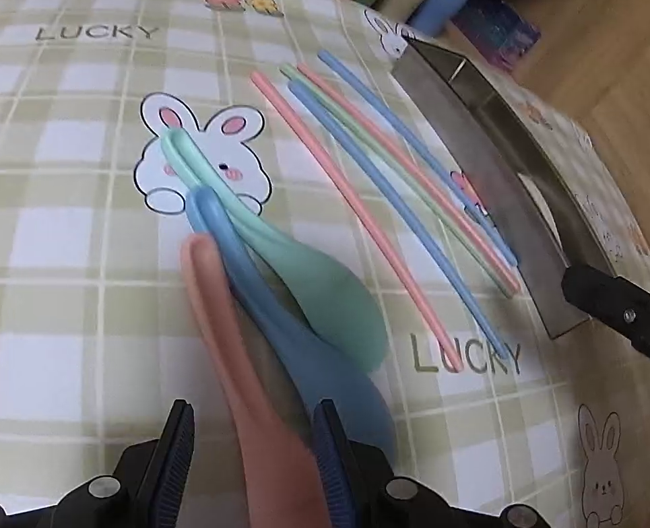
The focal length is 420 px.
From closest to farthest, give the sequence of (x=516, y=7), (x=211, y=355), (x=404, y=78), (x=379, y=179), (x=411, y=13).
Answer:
(x=211, y=355), (x=379, y=179), (x=404, y=78), (x=411, y=13), (x=516, y=7)

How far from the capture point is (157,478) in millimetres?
73

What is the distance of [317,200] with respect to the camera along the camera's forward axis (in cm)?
22.5

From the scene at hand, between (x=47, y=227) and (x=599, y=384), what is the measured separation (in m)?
0.383

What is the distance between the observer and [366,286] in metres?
0.208

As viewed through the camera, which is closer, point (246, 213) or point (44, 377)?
point (44, 377)

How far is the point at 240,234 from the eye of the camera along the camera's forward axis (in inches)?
7.27

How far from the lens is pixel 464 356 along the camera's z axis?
214 millimetres

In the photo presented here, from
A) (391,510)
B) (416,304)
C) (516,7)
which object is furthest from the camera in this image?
(516,7)

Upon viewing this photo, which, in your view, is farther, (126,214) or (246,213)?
(246,213)

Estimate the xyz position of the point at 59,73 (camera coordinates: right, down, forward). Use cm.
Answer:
(-15.7, -12.5, 20.0)

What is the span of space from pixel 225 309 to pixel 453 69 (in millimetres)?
363

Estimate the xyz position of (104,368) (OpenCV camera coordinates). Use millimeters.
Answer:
(-80, 38, 133)

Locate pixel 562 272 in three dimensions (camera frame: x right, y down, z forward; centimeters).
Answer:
(16.1, 0.2, 24.7)

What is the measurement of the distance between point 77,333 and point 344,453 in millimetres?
110

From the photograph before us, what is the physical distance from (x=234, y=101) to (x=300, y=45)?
122mm

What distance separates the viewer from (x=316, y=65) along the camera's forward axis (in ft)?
1.017

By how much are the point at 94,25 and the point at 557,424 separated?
42.6 centimetres

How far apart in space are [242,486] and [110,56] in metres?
0.263

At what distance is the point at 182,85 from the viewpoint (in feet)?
0.763

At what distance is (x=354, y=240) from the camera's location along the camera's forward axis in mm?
221

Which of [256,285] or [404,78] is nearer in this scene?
[256,285]

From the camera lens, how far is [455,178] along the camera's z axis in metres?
0.305
